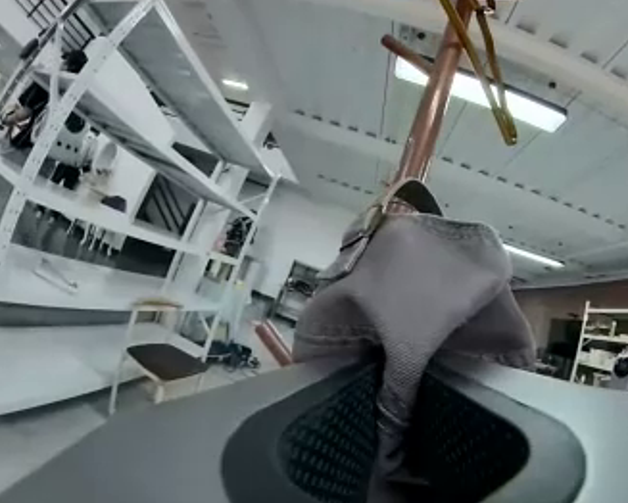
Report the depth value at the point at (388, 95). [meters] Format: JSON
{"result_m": 2.384}
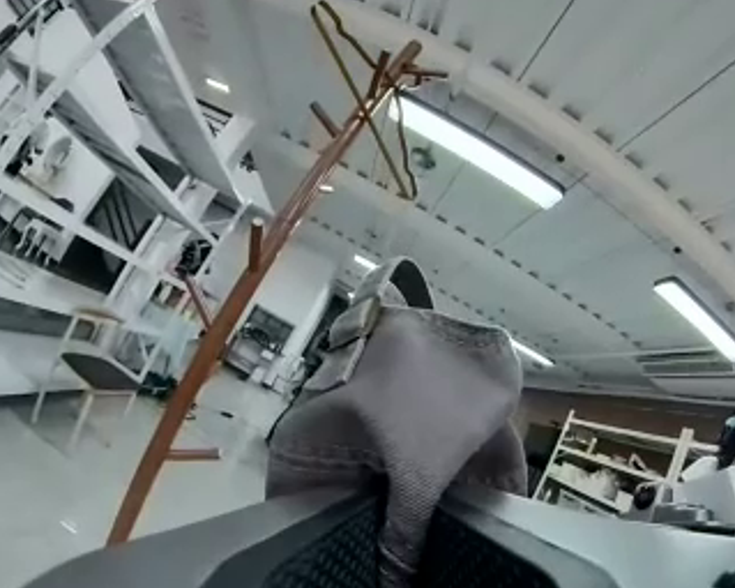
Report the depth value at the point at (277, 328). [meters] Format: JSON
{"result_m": 4.840}
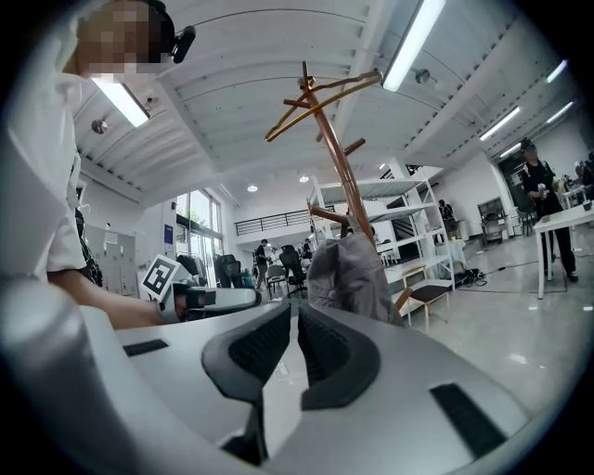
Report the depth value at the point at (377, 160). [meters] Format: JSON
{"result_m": 2.407}
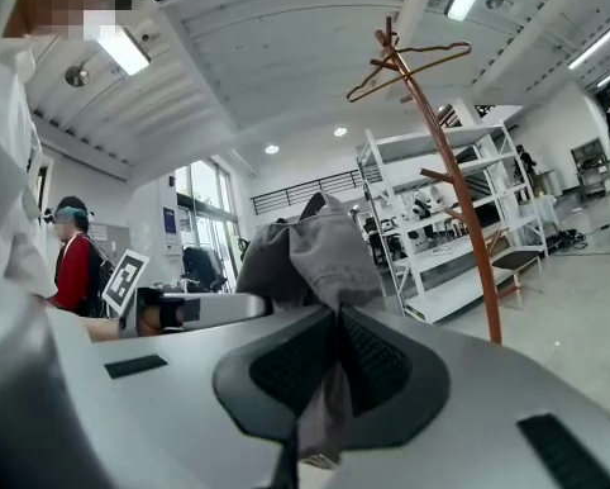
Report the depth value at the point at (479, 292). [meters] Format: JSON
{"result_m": 1.419}
